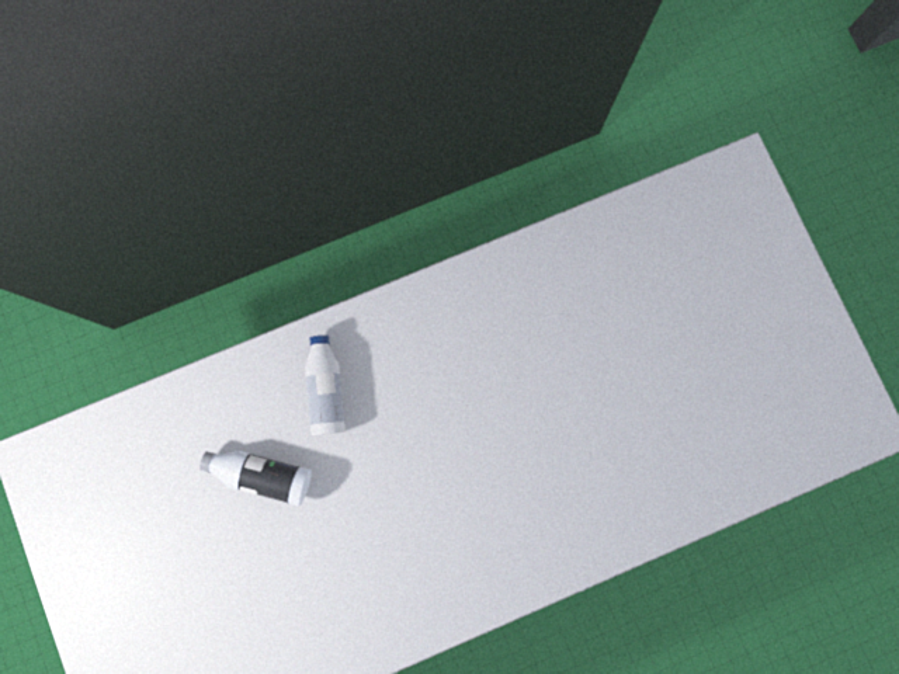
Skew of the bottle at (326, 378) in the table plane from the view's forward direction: 7 degrees
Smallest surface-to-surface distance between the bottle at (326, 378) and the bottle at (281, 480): 4.8 centimeters
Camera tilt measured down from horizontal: 82 degrees
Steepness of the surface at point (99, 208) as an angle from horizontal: 90 degrees
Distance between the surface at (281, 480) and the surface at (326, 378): 16.0 centimeters
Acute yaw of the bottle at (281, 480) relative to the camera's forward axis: 75 degrees
